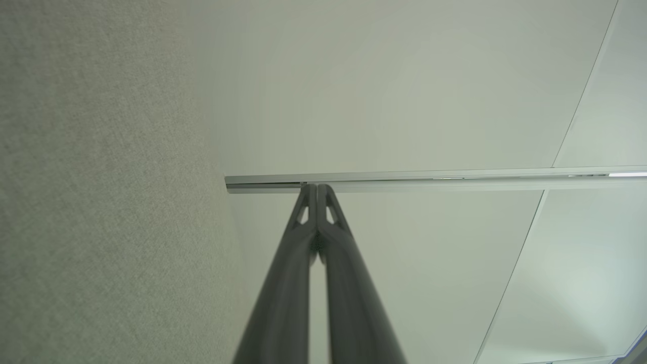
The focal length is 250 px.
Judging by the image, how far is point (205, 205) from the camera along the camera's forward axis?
334 millimetres

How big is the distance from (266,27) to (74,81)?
512 millimetres

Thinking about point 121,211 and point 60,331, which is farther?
point 121,211

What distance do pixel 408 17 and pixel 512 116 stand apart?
1.270 ft

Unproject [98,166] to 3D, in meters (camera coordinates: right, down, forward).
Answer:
(-0.161, -0.006, 0.172)

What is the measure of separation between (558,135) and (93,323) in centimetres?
95.7

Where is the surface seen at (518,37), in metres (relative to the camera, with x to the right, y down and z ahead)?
(0.479, -0.338, 0.585)

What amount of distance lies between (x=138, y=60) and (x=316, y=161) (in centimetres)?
53.2

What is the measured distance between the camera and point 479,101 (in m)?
0.652

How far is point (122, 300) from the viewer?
18.6cm

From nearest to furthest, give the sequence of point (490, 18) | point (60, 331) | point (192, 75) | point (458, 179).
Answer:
point (60, 331), point (192, 75), point (490, 18), point (458, 179)

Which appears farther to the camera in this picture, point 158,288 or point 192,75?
point 192,75

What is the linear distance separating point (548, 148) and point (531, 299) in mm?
579

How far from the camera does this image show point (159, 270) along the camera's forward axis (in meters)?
0.231

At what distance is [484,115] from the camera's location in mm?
667

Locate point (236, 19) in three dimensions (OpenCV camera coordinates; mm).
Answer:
(-202, -364, 570)

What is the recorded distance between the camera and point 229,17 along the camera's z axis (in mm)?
568

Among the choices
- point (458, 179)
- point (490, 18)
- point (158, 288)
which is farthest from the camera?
point (458, 179)

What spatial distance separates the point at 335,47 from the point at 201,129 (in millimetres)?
409

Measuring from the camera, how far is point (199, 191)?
31.8cm

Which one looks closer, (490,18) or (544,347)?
(490,18)

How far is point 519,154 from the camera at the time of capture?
2.216 ft

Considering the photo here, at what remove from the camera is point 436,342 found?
1.008m
